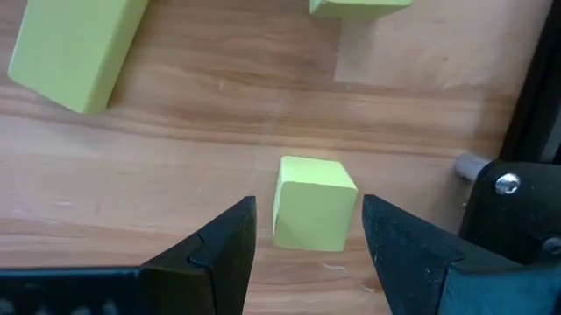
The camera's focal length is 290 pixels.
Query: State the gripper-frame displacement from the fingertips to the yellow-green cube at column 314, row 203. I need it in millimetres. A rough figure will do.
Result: Right 1 millimetre / up 1 millimetre / forward 1 millimetre
